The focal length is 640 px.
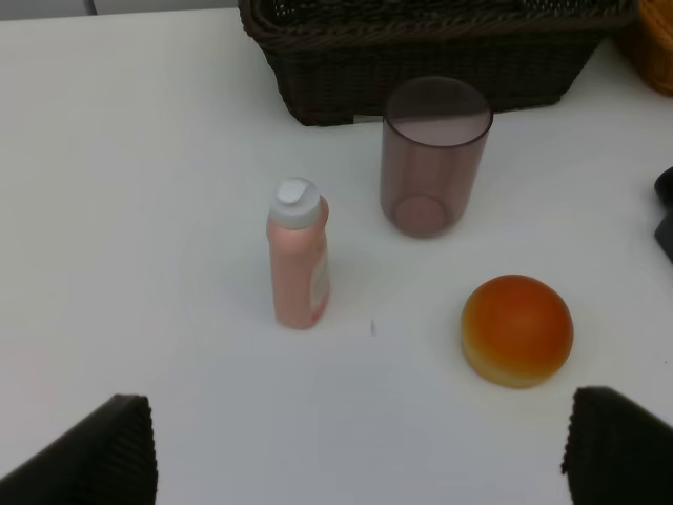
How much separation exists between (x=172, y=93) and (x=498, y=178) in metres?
0.28

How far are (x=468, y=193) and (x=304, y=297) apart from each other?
140mm

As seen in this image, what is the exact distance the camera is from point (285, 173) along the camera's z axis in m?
0.50

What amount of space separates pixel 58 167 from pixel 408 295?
0.29 metres

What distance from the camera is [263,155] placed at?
51.2 centimetres

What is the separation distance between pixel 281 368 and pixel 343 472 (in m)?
0.07

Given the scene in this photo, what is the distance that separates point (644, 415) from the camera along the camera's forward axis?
105 mm

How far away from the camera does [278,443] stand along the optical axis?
0.37 m

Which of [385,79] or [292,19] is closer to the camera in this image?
[385,79]

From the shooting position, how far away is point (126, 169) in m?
0.50

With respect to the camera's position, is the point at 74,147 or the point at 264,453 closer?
the point at 264,453

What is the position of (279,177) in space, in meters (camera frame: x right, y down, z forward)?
(-0.049, -0.062, 0.499)

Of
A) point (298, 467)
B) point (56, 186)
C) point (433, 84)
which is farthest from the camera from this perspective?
point (56, 186)

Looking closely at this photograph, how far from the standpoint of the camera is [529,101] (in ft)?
1.77

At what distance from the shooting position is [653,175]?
511 millimetres

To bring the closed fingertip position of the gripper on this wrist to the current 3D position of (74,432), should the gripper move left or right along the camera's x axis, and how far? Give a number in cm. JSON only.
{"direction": "left", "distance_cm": 4.6}

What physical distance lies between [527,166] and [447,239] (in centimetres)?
10.4

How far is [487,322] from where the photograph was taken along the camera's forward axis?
377mm

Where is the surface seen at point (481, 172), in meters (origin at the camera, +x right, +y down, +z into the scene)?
(0.111, -0.068, 0.508)

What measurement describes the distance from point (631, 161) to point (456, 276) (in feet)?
0.63

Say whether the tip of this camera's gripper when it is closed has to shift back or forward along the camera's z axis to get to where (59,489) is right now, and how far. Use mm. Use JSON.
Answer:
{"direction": "back", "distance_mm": 36}

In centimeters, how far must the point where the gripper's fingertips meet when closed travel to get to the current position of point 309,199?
22.0

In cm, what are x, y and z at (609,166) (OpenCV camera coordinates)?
(21.4, -7.2, 51.5)

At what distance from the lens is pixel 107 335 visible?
1.350ft

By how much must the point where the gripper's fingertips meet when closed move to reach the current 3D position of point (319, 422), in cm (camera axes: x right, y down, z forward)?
(-1.7, 6.8, 25.7)

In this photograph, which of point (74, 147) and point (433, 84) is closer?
point (433, 84)

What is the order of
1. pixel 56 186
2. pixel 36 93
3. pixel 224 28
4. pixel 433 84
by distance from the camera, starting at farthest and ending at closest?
pixel 224 28
pixel 36 93
pixel 56 186
pixel 433 84
